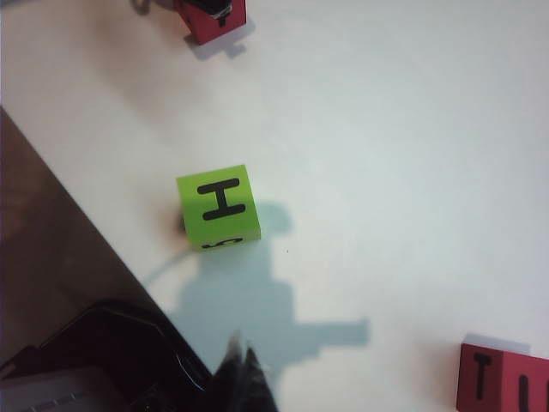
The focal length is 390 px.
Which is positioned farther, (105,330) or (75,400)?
(105,330)

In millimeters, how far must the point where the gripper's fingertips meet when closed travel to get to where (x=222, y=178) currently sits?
197

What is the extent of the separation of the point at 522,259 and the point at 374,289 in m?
0.129

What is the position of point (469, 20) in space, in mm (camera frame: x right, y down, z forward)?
(186, -180, 383)

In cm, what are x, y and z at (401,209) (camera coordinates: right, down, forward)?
(10.4, 0.4, 33.3)

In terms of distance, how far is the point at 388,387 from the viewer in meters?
0.299

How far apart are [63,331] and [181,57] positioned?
31.10 inches

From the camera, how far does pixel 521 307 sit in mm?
318

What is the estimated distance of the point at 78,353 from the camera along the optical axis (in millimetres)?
873

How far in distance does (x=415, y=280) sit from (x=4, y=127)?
3.939 feet

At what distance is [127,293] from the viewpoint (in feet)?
3.288

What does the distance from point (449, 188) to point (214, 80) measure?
0.230 metres

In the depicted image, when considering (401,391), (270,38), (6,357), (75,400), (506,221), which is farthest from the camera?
(6,357)

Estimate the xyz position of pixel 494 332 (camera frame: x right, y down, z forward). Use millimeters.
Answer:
(171, 102, 312)

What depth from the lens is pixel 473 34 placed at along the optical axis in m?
0.379

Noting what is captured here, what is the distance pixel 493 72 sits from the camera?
1.213ft

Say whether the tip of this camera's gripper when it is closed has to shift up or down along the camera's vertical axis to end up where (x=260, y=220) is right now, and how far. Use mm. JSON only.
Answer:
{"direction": "up", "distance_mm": 24}

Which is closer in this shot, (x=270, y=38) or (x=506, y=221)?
(x=506, y=221)

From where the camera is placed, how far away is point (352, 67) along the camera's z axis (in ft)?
1.195

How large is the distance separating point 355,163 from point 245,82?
0.405 feet

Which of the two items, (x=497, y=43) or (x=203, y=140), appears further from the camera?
(x=497, y=43)

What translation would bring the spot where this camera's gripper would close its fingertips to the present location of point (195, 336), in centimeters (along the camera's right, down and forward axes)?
(-5.6, 6.4, 20.5)

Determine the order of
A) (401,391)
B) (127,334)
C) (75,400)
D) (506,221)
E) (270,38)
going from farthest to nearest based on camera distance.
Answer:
(127,334) → (75,400) → (270,38) → (506,221) → (401,391)

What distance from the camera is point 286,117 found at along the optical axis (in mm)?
349

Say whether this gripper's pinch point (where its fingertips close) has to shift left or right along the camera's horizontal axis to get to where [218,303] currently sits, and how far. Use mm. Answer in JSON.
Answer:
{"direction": "left", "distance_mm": 39}

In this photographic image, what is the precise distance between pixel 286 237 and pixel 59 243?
3.011 ft

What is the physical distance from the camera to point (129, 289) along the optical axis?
1004 mm
